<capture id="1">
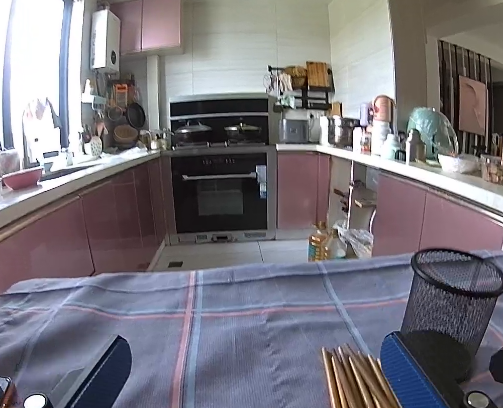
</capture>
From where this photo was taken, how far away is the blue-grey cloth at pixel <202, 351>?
Roughly 0.26 m.
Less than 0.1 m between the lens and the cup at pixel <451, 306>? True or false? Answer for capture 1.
false
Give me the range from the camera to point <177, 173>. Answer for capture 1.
About 2.40 m.
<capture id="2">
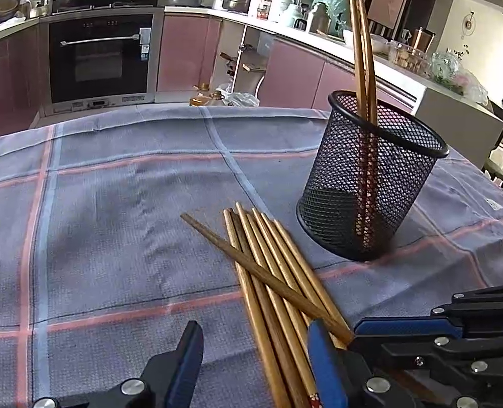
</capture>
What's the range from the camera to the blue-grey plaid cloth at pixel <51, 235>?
That's 0.17 m.
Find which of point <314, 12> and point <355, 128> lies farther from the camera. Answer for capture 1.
I'd go with point <314, 12>.
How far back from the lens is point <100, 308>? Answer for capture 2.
Around 0.14 m.
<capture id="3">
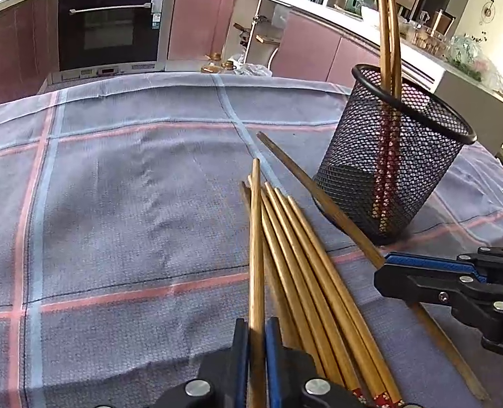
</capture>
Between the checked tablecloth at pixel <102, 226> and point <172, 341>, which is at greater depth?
I'd go with the checked tablecloth at pixel <102, 226>.
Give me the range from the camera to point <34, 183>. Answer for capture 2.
Looks like 0.21 m.
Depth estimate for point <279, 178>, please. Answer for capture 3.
Close to 0.23 m.
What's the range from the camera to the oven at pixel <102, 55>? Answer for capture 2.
About 1.87 m.
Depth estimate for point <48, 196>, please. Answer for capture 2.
That's 0.20 m.
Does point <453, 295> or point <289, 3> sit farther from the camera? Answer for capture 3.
My answer is point <289, 3>.
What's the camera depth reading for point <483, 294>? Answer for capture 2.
About 0.15 m from the camera.
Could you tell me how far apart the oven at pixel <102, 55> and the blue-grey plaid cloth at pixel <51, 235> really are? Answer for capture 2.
I'd say 2.25 m.
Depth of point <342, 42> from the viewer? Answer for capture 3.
Its depth is about 0.91 m.
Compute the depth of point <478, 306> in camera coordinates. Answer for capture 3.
0.10 m.
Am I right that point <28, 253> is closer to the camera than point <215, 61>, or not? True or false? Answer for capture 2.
true
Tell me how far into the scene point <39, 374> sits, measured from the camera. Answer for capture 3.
Its depth is about 0.09 m.
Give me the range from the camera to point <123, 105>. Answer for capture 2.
2.19 m, roughly.
